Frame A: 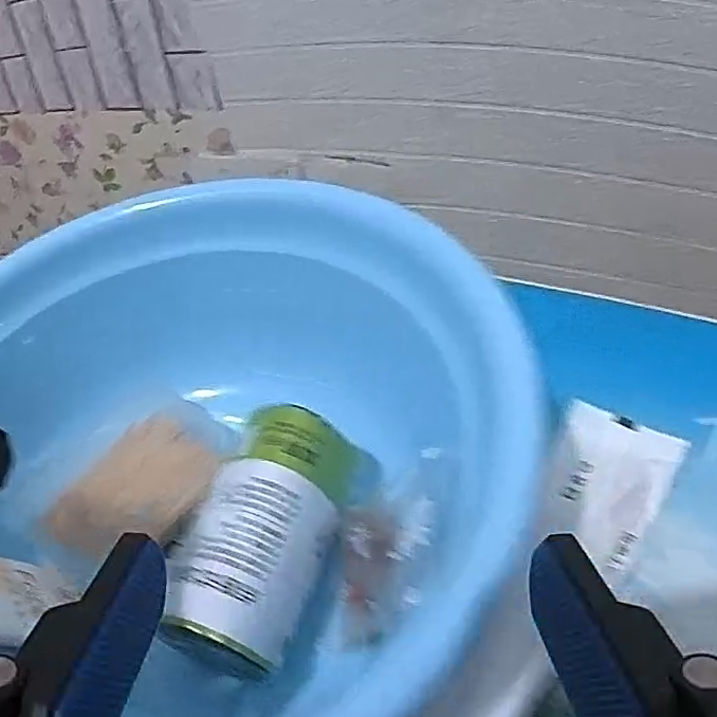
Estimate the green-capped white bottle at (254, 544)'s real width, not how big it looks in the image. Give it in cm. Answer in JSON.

{"value_cm": 5.0}

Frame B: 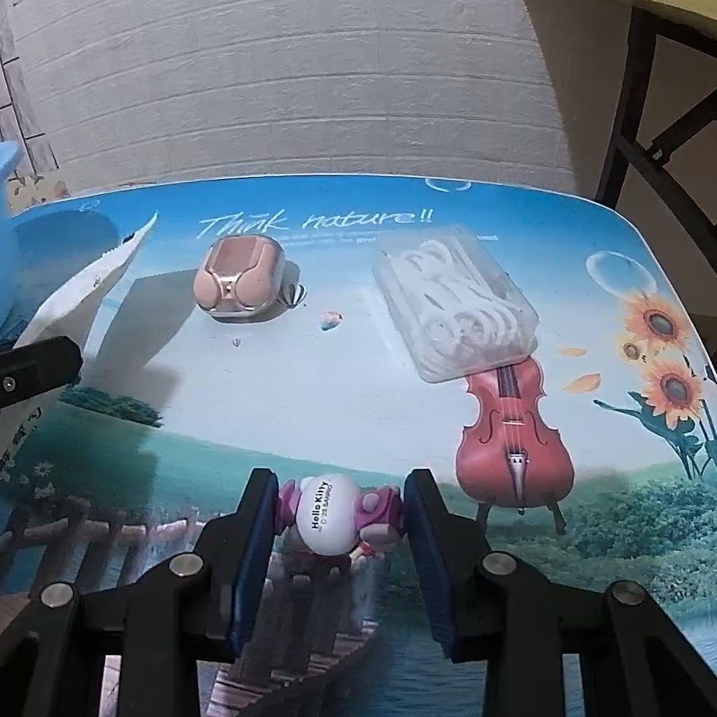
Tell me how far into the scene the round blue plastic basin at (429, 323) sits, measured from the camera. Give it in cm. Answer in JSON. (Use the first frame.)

{"value_cm": 22.6}

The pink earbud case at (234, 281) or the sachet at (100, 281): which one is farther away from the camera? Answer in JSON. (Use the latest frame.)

{"value": "pink earbud case"}

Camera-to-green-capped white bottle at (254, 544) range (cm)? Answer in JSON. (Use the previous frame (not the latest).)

{"value_cm": 20.4}

